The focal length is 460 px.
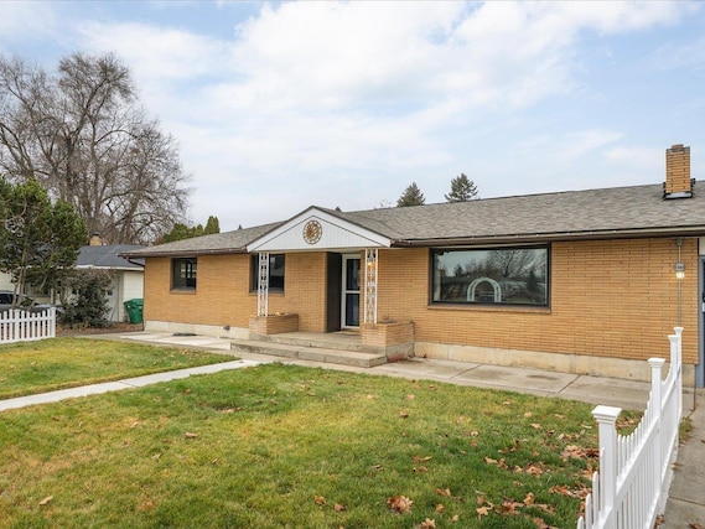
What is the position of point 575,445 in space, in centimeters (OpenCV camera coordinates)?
(237, 192, 486)

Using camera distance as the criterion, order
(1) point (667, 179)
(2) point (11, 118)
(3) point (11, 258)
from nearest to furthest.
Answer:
(1) point (667, 179) < (3) point (11, 258) < (2) point (11, 118)

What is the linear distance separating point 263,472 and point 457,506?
5.60 ft

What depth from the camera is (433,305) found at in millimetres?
10894

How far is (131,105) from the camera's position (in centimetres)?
3089

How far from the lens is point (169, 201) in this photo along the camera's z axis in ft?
102

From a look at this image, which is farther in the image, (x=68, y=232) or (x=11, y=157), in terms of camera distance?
(x=11, y=157)

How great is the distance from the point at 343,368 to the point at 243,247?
562cm

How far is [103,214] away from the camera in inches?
1223

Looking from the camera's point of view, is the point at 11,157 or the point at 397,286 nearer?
the point at 397,286

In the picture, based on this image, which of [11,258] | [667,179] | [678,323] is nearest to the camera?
[678,323]

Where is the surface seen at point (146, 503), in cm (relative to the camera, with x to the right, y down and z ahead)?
(-157, 183, 346)

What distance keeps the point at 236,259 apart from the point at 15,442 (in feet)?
32.1

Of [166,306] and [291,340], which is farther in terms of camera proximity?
[166,306]

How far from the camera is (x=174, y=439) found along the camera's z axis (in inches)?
193

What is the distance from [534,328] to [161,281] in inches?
497

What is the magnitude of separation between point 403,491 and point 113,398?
4.82m

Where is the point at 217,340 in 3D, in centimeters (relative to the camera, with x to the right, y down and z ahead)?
(-414, 232, 1389)

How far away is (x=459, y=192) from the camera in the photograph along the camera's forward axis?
66.1 metres

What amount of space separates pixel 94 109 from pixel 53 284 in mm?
18057

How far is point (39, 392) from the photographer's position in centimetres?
695

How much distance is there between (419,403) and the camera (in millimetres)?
6545

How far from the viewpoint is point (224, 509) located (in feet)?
11.1
